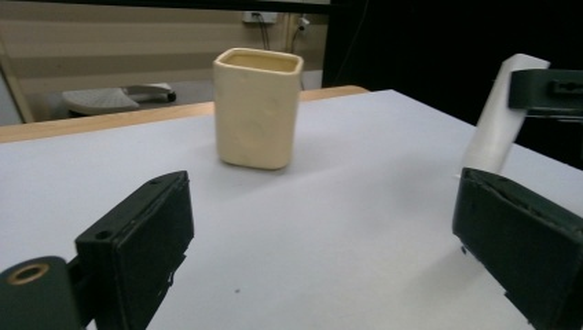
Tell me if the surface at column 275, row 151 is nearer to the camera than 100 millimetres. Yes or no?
No.
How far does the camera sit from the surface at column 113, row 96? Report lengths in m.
Approximately 1.649 metres.
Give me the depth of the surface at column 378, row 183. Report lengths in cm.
The camera is 32.9 centimetres from the surface at column 378, row 183.
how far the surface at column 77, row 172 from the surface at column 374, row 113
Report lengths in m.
About 0.427 metres apart.
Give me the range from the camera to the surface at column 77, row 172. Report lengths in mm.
It's about 293 millimetres away.
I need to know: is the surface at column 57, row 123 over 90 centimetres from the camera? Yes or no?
No.
